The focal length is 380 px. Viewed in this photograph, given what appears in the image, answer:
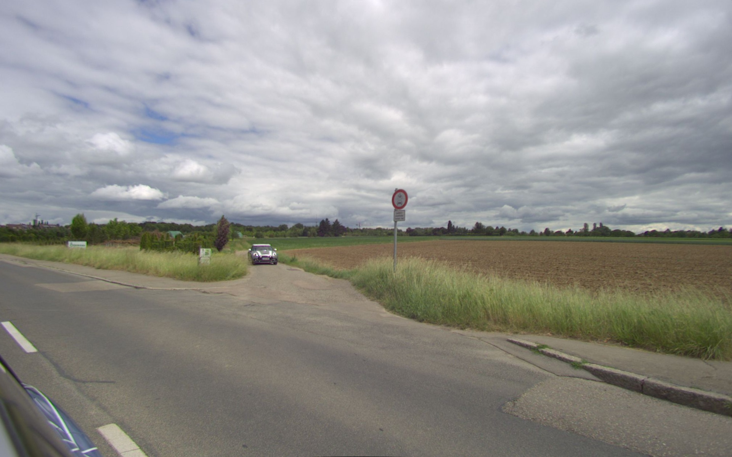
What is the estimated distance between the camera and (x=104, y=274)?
55.7 feet

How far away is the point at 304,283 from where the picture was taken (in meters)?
13.5

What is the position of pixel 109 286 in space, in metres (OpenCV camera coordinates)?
(-8.67, 1.98, 13.14)

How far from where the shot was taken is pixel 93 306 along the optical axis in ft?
28.5

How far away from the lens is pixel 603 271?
74.6ft

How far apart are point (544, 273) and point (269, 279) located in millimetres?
15914

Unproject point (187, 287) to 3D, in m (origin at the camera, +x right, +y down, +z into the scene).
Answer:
(-5.88, 1.98, 12.91)

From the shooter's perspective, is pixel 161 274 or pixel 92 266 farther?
pixel 92 266

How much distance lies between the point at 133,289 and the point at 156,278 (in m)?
2.94

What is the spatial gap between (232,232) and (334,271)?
3245 cm

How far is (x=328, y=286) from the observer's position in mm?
12962

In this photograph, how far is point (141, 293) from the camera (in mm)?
11076

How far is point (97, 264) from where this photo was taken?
21717 millimetres

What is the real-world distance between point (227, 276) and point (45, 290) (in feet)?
18.8

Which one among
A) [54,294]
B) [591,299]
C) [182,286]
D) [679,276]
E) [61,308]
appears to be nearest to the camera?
[591,299]

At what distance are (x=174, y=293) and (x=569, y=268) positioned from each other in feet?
74.8

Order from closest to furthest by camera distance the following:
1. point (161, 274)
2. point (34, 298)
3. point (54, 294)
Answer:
point (34, 298)
point (54, 294)
point (161, 274)

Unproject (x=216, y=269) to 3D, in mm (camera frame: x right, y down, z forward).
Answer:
(-5719, 1638, 15106)

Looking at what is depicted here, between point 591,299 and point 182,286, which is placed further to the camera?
point 182,286

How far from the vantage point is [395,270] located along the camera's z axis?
10.6 m

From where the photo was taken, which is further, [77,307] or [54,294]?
[54,294]

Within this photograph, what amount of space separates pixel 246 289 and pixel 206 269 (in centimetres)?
320

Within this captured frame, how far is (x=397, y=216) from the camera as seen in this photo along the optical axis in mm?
11206
